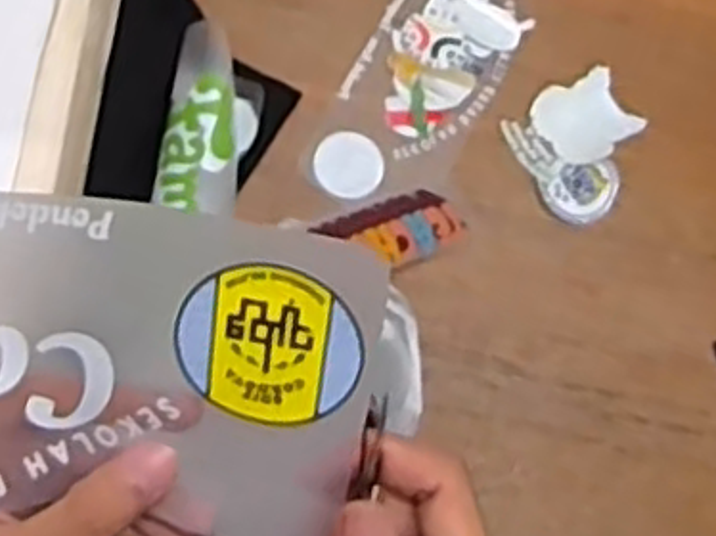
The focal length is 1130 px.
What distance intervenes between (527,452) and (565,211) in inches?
7.43

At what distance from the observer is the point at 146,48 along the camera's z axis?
822 mm

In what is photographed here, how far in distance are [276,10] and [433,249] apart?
234 mm

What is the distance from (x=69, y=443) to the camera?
0.34 meters

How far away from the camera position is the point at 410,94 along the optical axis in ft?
2.96

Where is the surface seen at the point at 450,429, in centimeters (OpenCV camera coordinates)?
(6.5, 11.5, 82.4)

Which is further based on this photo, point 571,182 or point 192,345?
point 571,182

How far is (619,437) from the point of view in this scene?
857 millimetres

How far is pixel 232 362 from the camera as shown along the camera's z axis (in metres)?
0.32

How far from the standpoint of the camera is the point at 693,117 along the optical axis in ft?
3.05

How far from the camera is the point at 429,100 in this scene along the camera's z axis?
90.0 cm

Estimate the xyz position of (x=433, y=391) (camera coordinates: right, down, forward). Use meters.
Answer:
(0.053, 0.088, 0.826)

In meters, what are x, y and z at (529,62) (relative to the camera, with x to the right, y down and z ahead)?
(0.136, -0.165, 0.925)

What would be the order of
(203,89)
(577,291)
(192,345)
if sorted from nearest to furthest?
(192,345)
(203,89)
(577,291)

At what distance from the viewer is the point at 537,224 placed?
89.2 centimetres

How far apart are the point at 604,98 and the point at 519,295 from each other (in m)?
0.18

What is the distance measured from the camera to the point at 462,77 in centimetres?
91.3

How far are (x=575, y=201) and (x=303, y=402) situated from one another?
1.977 ft

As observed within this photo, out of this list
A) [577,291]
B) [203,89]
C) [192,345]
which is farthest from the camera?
[577,291]

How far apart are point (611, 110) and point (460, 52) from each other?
12.6 cm

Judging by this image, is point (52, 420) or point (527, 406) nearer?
point (52, 420)

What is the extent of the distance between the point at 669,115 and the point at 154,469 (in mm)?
687

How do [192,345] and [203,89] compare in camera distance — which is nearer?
[192,345]
